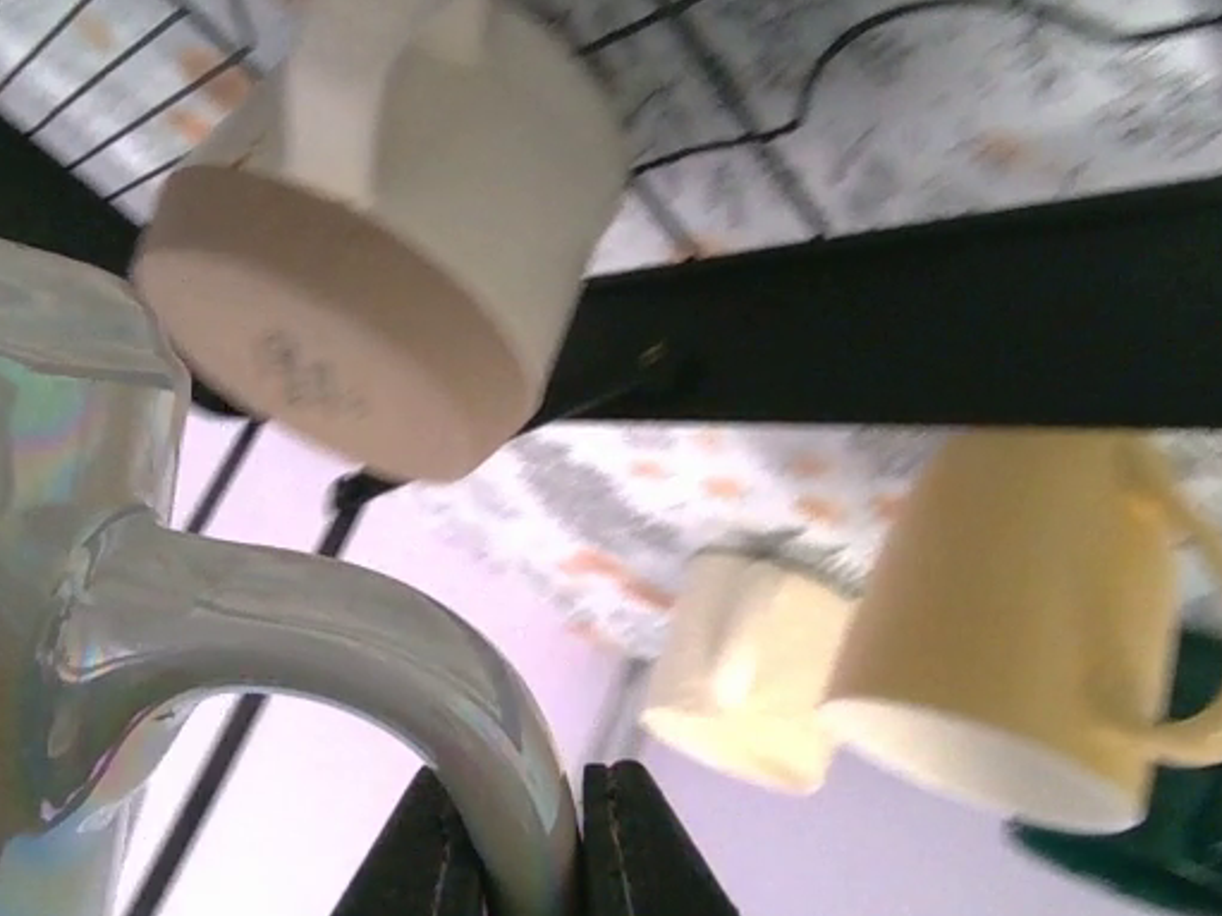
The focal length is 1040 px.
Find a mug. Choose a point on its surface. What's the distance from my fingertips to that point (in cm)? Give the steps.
Where the fingertips would meet: pixel (531, 807), depth ≈ 9.5 cm
Mug: pixel (383, 214), depth ≈ 18.8 cm
Forward = object depth - fingertip depth = 18.8 - 9.5 = 9.3 cm
Right of the fingertips ≈ -2.5 cm
Down from the fingertips ≈ -7.4 cm
Straight-line distance = √(forward² + right² + down²) = √(9.3² + (-2.5)² + (-7.4)²) = 12.1 cm
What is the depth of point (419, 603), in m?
0.083
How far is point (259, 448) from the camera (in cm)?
39.8
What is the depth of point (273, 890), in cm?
63.0
